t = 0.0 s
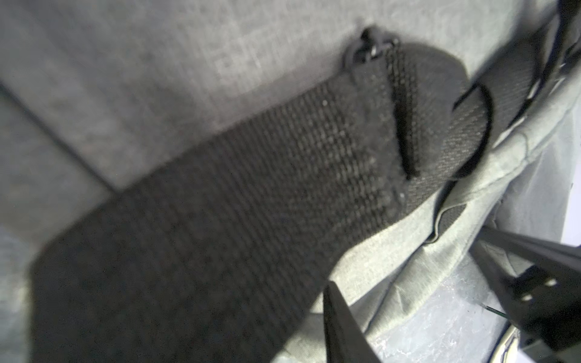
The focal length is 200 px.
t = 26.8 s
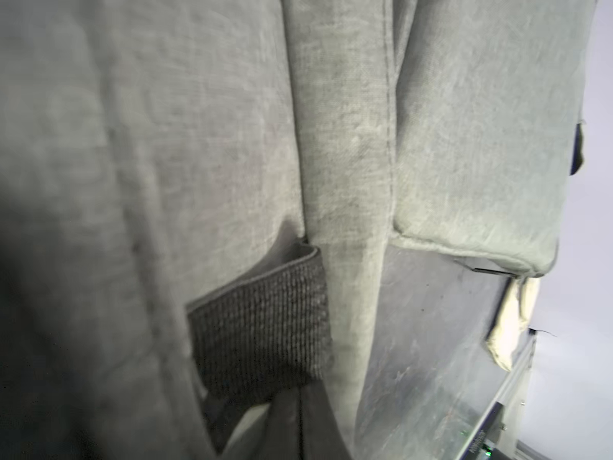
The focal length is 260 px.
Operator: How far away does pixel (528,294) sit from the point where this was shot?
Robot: 41.4 cm, roughly.
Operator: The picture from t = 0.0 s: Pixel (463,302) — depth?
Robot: About 27.8 cm from the camera.
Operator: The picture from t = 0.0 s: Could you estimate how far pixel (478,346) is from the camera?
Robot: Maybe 34.0 cm.
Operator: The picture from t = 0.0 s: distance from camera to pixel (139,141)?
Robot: It's about 6.0 cm away.
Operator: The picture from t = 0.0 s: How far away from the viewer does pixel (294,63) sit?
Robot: I'd say 6.5 cm.
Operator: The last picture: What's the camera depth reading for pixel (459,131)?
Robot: Somewhere near 11.0 cm.
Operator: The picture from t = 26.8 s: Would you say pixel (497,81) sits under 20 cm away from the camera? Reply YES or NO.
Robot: YES
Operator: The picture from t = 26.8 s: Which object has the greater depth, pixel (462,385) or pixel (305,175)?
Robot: Pixel (462,385) lies farther out.
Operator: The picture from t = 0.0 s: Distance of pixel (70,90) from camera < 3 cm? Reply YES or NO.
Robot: NO
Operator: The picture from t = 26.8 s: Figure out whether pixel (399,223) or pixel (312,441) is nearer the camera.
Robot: Closer: pixel (312,441)
